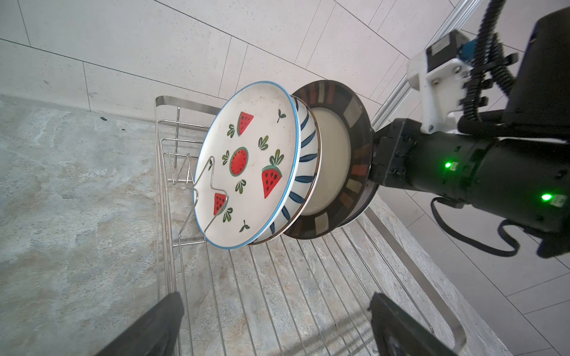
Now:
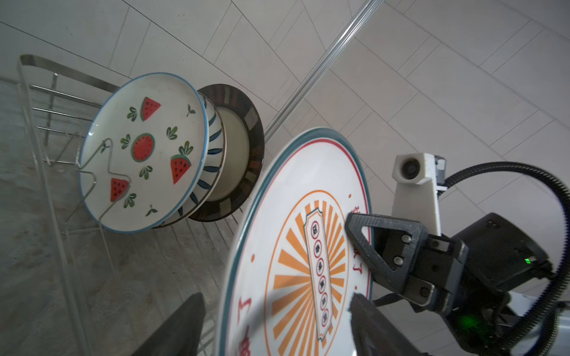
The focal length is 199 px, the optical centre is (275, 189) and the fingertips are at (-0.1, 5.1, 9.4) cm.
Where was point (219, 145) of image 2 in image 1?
[313, 150]
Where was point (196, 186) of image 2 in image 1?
[288, 199]
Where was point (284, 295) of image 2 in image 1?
out of view
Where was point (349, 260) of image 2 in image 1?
out of view
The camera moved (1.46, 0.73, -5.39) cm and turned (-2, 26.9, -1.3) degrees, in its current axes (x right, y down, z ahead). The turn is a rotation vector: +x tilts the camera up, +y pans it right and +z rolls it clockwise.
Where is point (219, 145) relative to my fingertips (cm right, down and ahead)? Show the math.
In image 1: (313, 150)
Lens distortion: small
Without the rotation = (313, 150) rotated by (2, -26.9, 1.3) degrees = (219, 142)
Shift in y = 142 − 145 = -3 px, too small to triangulate
Estimated depth ≈ 26.7 cm
Right of the camera ≈ -7.5 cm
Down from the camera ≈ -5.5 cm
Offset = (right, down, depth) − fingertips = (-7.5, -5.5, 26.7) − (-0.1, 5.1, 9.4) = (-7.4, -10.6, 17.3) cm
If I closed now, would that point be between the fingertips? no
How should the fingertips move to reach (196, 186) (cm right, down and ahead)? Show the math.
In image 1: (288, 199)
Lens distortion: small
Without the rotation = (288, 199) rotated by (2, -26.9, 1.3) degrees = (190, 192)
Shift in x = 190 − 196 = -6 px, too small to triangulate
Estimated depth ≈ 26.2 cm
Right of the camera = (x − centre x) × depth ÷ focal length = (196 − 275) × 26.2 ÷ 199 = -10.4 cm
Down from the camera = (y − centre y) × depth ÷ focal length = (186 − 189) × 26.2 ÷ 199 = -0.4 cm
Offset = (right, down, depth) − fingertips = (-10.4, -0.4, 26.2) − (-0.1, 5.1, 9.4) = (-10.3, -5.5, 16.8) cm
If I closed now, would that point be between the fingertips? no
